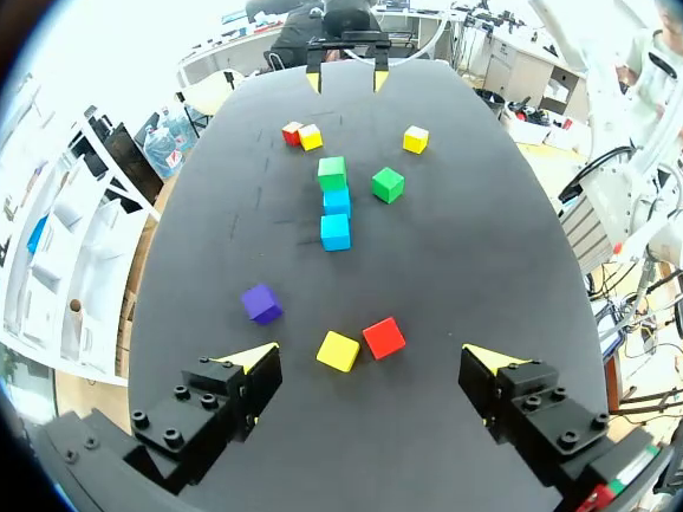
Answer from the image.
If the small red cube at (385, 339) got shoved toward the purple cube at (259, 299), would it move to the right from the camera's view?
No.
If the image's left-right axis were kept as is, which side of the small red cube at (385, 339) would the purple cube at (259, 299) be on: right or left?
Left.
